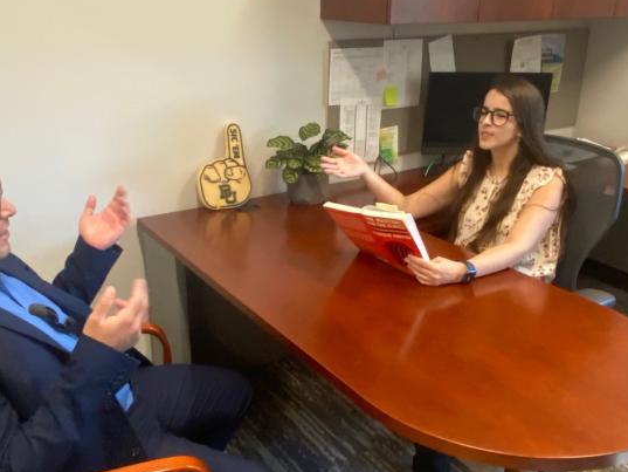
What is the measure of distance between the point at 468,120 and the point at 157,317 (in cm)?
154

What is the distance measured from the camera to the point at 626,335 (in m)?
1.47

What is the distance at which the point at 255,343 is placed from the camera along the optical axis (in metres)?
2.66

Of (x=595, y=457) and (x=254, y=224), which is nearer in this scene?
(x=595, y=457)

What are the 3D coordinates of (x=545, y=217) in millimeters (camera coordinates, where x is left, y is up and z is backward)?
(-652, 53, -1852)

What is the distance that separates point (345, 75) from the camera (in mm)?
2601

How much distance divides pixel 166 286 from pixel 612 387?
1504mm

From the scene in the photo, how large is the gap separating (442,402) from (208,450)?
563 millimetres

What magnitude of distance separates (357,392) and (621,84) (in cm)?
277

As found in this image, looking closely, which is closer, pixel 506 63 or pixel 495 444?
pixel 495 444

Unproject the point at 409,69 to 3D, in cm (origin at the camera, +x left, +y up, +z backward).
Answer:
(-40, 70, -277)

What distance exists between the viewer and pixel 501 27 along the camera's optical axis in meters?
3.02

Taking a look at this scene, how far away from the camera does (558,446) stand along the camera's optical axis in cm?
111

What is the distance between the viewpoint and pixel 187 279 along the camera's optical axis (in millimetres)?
2262

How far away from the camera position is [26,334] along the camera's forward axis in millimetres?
1296

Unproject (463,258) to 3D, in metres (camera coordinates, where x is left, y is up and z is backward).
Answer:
(-0.43, -0.06, -1.89)

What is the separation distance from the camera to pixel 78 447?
4.18ft

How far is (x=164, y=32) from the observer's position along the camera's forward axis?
7.09ft

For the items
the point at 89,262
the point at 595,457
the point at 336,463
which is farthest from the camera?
the point at 336,463

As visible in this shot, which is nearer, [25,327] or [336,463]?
[25,327]

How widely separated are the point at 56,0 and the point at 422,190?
130 cm

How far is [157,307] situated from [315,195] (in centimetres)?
71

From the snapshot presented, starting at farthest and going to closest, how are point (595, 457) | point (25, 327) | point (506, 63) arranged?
point (506, 63), point (25, 327), point (595, 457)
